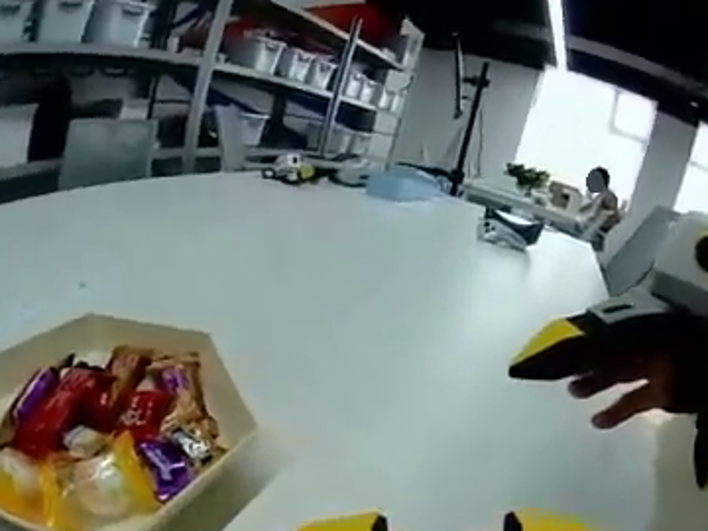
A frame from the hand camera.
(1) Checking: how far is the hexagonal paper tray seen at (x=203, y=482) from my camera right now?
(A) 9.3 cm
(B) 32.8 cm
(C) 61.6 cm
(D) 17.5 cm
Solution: (D)
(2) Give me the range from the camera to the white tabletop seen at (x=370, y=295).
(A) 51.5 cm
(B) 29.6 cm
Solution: (A)
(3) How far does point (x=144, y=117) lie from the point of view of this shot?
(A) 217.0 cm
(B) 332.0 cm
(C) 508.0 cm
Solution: (A)
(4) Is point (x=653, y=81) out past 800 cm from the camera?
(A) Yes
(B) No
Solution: (B)
